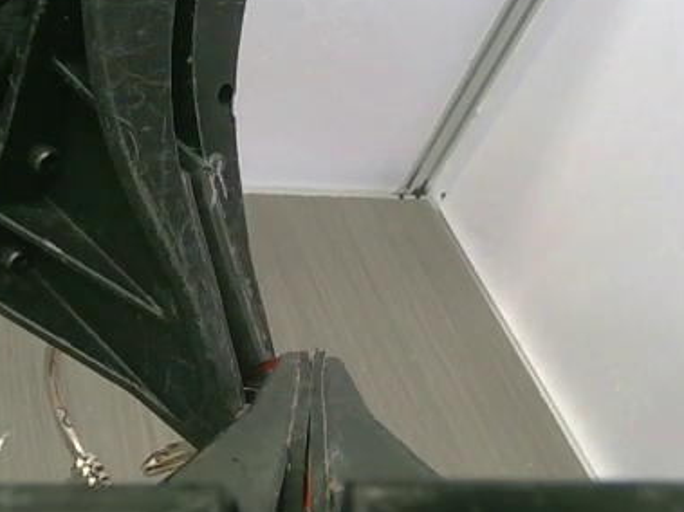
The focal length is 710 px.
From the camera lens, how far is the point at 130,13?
134 mm

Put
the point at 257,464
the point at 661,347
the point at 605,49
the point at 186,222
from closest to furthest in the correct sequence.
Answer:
the point at 257,464 < the point at 186,222 < the point at 661,347 < the point at 605,49

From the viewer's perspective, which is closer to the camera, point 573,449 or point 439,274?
point 573,449

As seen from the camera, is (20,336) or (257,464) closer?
(257,464)

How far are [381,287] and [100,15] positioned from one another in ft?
2.528

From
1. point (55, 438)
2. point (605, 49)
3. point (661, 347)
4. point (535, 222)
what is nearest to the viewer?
point (55, 438)

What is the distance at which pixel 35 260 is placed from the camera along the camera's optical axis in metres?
0.173

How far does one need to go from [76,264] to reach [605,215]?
29.42 inches

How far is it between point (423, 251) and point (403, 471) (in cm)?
89.5

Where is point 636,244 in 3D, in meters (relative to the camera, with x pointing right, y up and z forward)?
(0.319, 0.012, 0.778)

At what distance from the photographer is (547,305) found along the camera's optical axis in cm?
88.7

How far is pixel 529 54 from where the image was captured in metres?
0.914

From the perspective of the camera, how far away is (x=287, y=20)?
824mm

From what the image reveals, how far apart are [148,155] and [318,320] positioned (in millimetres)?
674

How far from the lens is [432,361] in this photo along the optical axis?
832 mm

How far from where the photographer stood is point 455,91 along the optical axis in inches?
39.10

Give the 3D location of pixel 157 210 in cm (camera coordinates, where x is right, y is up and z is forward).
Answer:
(-3.9, 1.0, 14.8)

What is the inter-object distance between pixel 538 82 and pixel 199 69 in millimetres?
813

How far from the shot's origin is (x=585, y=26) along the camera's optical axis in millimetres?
839

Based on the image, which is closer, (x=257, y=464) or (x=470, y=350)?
(x=257, y=464)

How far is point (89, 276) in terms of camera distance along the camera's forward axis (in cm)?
16.0

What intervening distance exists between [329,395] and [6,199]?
9.3 cm

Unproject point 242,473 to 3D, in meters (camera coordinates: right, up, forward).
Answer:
(-0.012, -0.026, 0.083)
